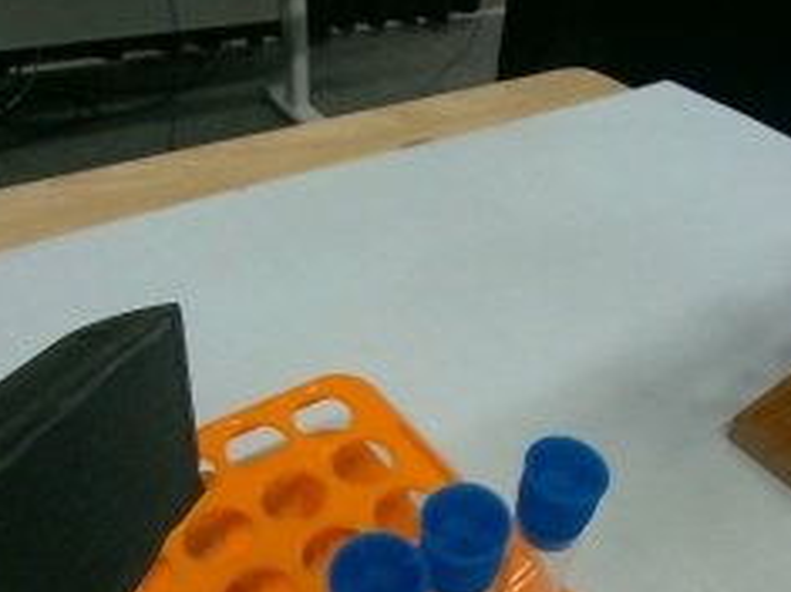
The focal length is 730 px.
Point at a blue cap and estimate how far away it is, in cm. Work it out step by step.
Location: (563, 475)
Endpoints: (550, 546), (574, 437)
Span in the image = sqrt((574 - 550)^2 + (546 - 437)^2) = 112 px
Actual span ≈ 2.1 cm
Depth = focal length * actual span / span in the image = 730 * 2.1 / 112 = 13.7 cm
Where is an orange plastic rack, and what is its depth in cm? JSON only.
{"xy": [321, 465], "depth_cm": 21.4}
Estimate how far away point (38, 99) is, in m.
1.787
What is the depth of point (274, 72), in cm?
208.4
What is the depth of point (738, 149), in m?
0.552
